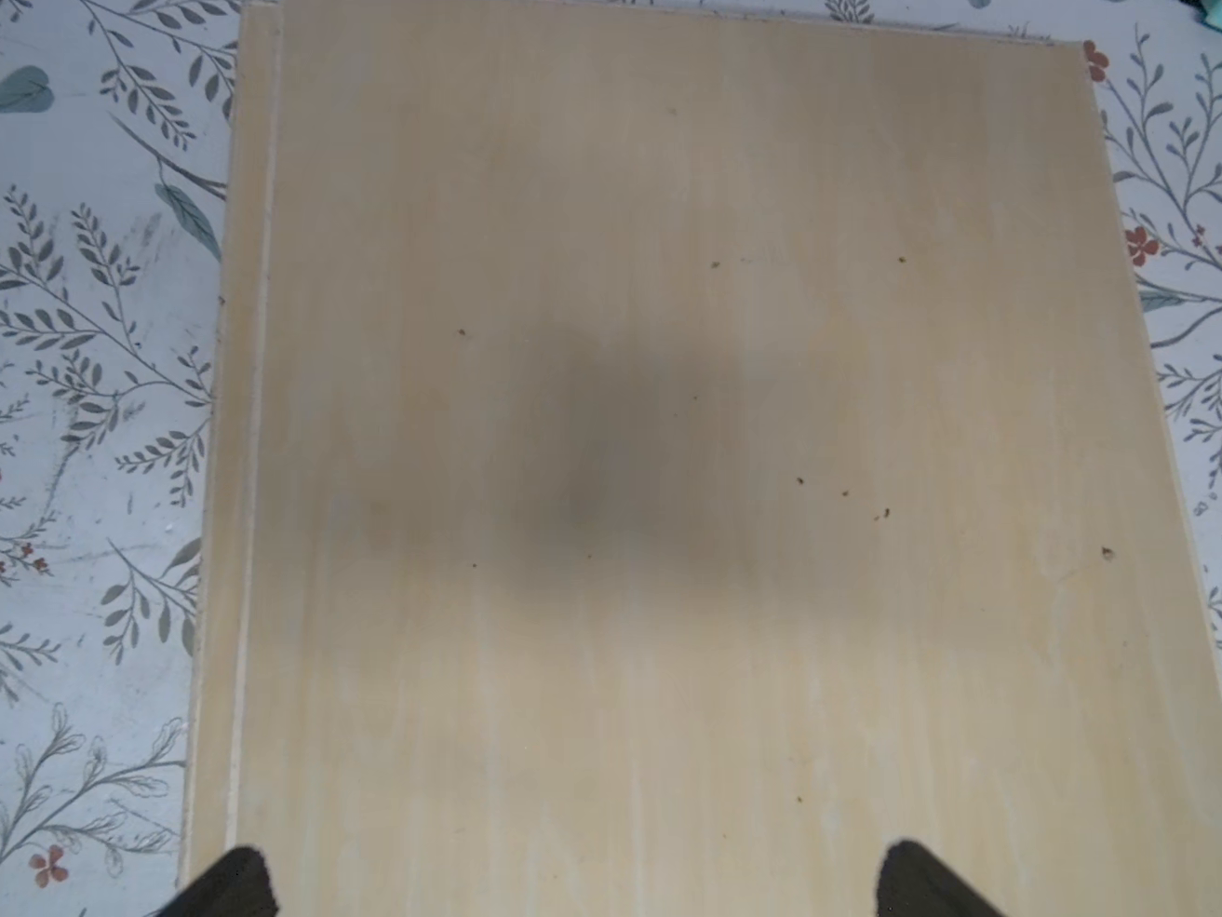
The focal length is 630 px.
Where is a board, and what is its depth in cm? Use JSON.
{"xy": [703, 571], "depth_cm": 18.4}
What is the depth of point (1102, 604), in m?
0.193
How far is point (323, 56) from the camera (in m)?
0.202
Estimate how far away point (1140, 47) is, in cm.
25.9
